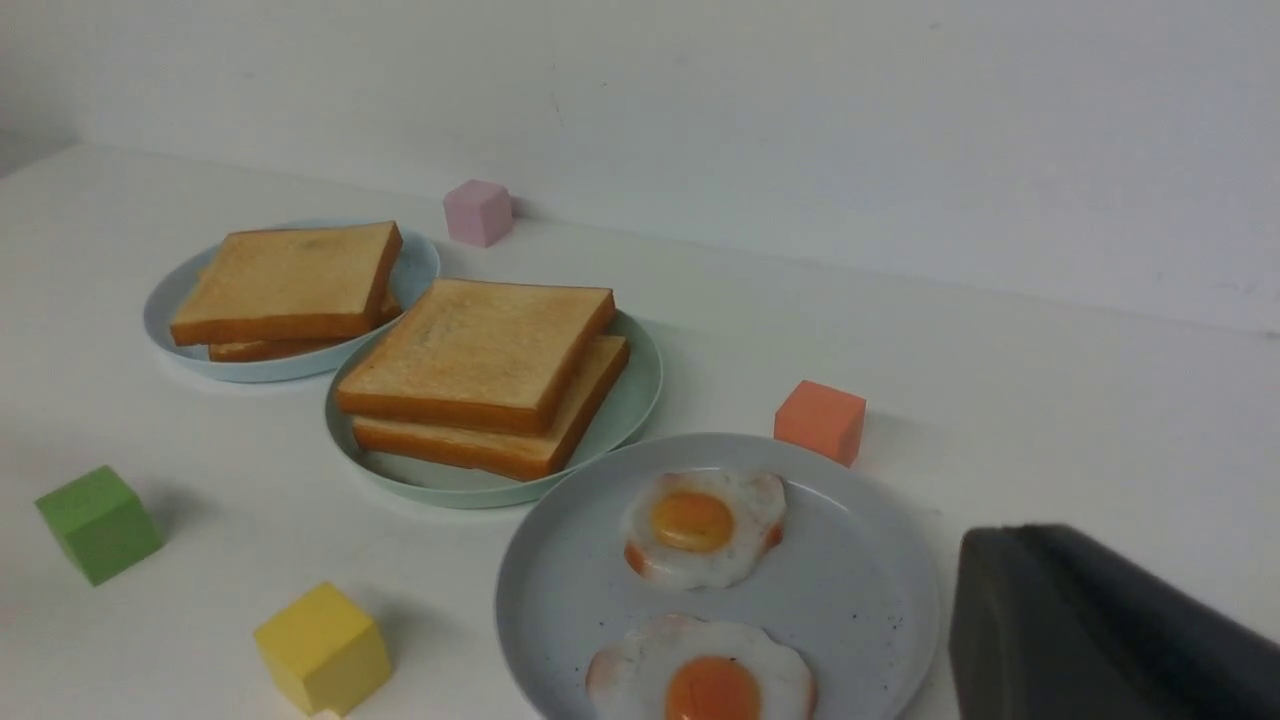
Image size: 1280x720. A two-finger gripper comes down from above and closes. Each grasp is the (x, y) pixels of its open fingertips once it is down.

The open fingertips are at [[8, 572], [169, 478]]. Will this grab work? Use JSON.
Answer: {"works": true}

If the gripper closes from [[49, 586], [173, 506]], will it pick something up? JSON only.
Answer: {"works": true}

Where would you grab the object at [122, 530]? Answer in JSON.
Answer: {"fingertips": [[11, 578], [190, 492]]}

